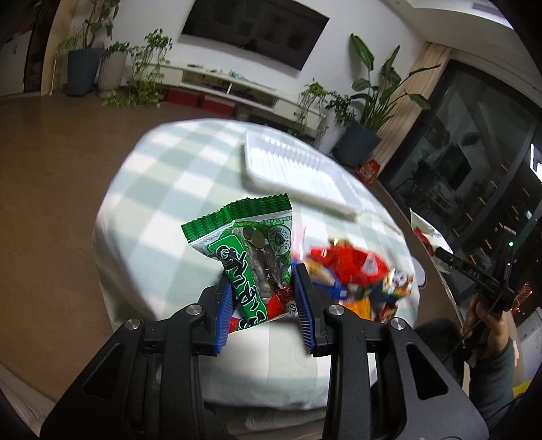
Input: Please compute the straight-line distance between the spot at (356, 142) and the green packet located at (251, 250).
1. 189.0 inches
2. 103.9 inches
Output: 2
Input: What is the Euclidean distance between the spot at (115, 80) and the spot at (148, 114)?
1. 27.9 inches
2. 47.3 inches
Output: 1
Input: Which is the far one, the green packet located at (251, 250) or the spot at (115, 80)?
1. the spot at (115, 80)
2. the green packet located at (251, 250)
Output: 1
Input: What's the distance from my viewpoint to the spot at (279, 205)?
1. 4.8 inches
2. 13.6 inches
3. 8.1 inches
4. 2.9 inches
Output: 1
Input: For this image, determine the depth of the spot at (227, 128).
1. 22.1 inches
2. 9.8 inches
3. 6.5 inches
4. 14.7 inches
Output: 1
